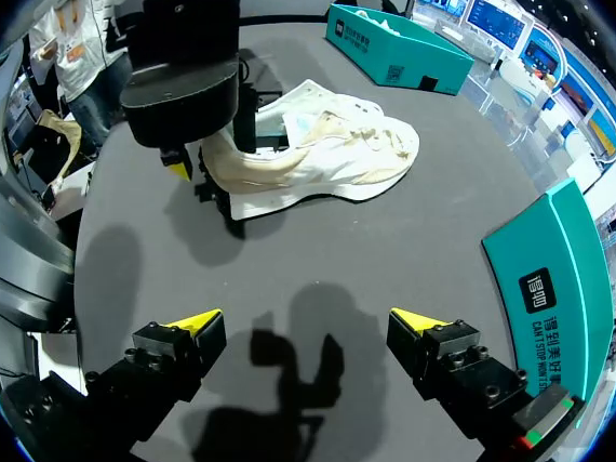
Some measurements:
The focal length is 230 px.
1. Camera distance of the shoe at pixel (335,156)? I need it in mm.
Approximately 230 millimetres.
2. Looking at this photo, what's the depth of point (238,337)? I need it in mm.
Approximately 208 millimetres.
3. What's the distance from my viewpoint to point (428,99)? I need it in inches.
Approximately 17.5 inches.
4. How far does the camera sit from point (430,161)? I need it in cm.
Approximately 33.9 centimetres.
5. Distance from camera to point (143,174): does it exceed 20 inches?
No.
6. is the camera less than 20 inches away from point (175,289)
Yes.
